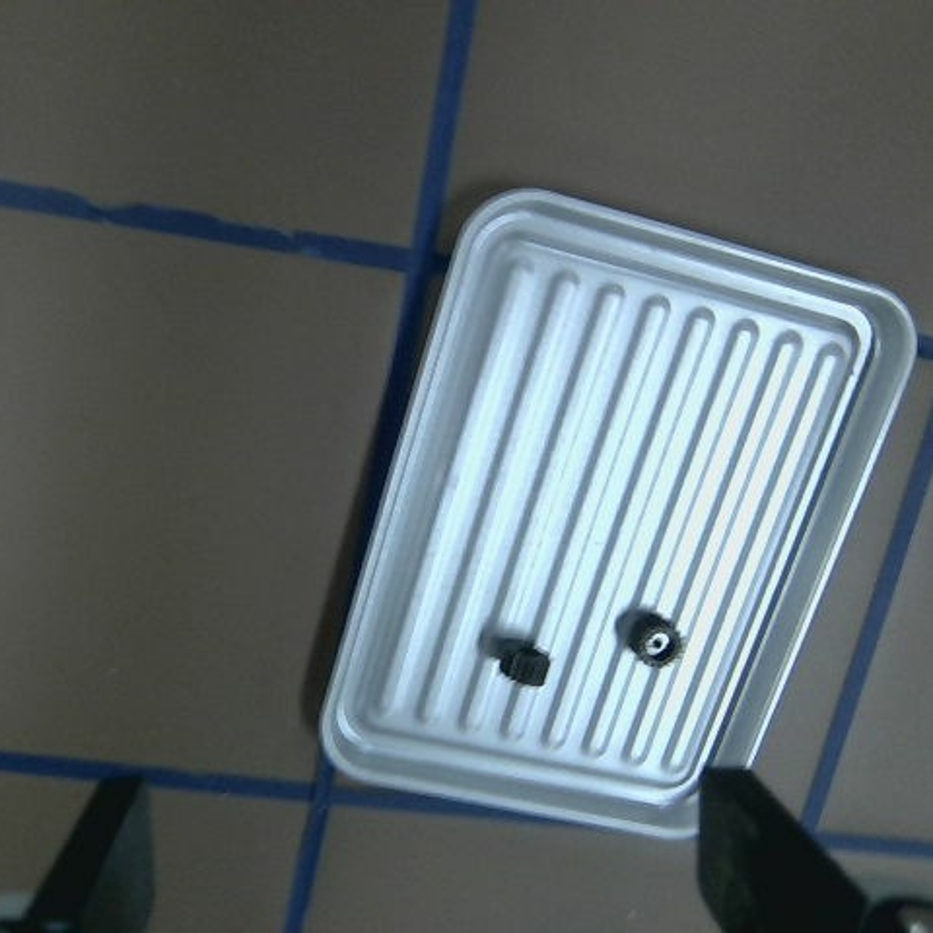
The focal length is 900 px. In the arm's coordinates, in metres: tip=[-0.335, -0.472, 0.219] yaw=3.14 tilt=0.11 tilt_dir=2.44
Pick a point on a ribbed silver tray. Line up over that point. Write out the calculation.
Ribbed silver tray: pixel (652, 407)
Spot straight below the gripper: (337, 510)
Offset right in the picture ≈ 0.133 m
Offset up in the picture ≈ 0.039 m
Picture right, in the arm's axes = (cos(yaw), sin(yaw)) = (cos(3.14), sin(3.14)) = (-1.000, 0.002)
Picture up, in the arm's axes = (-sin(yaw), cos(yaw)) = (-0.002, -1.000)
Move = offset right × picture right + offset up × picture up = 0.133 × (-1.000, 0.002) + 0.039 × (-0.002, -1.000) = (-0.133, -0.039) m
New position = tip + move = (-0.335, -0.472) + (-0.133, -0.039) = (-0.468, -0.511) m
Distance to move = √((-0.133)² + (-0.039)²) = 0.139 m
Lined up before the move (within 0.02 m)? 0.139 ≥ 0.02, so no
